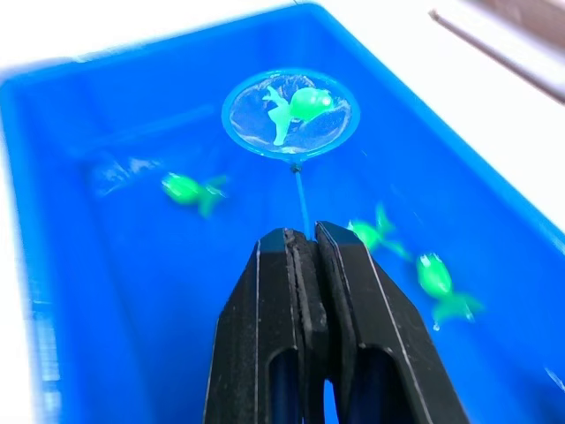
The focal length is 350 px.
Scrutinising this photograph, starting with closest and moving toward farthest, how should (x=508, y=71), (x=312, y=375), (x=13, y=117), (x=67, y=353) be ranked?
(x=312, y=375) → (x=67, y=353) → (x=13, y=117) → (x=508, y=71)

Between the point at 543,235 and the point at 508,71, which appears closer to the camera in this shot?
the point at 543,235

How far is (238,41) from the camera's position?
0.223 metres

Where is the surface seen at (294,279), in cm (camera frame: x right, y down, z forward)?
(0.2, 1.3, 6.7)

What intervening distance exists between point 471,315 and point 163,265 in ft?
0.548

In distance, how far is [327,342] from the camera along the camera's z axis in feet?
0.201

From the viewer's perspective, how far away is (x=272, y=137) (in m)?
0.182

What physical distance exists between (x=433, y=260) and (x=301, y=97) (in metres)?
0.115

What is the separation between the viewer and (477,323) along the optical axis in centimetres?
17.6

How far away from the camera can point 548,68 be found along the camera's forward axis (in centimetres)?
31.1

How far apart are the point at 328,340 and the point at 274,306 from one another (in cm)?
1.2

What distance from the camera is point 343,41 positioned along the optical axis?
21.6 centimetres

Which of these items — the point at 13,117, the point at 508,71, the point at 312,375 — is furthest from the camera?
the point at 508,71

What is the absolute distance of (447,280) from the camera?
18.4 centimetres

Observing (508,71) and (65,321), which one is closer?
(65,321)

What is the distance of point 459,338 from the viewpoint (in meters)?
0.173

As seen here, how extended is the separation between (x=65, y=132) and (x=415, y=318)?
0.229 metres

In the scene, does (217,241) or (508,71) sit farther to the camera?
(508,71)

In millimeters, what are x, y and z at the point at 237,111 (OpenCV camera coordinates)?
(-25, -53, 190)

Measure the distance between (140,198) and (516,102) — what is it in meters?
0.326

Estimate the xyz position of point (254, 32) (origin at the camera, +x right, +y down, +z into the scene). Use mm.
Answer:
(-18, -114, 222)

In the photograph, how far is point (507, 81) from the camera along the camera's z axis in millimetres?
325

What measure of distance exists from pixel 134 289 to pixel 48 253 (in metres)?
0.057
